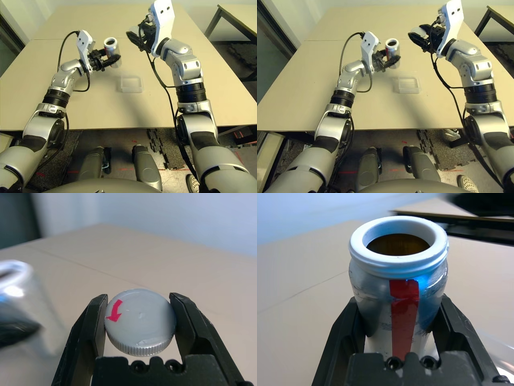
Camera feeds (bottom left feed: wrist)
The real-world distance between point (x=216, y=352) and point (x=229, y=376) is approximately 0.4 inches.
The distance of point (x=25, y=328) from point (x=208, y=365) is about 7.2 inches.
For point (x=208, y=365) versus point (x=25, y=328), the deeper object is point (x=25, y=328).
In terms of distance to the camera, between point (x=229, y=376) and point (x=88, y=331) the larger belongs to point (x=88, y=331).
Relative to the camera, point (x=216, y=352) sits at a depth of 2.8 inches.
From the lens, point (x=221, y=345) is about 2.9 inches away.
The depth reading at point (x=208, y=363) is 2.4 inches.
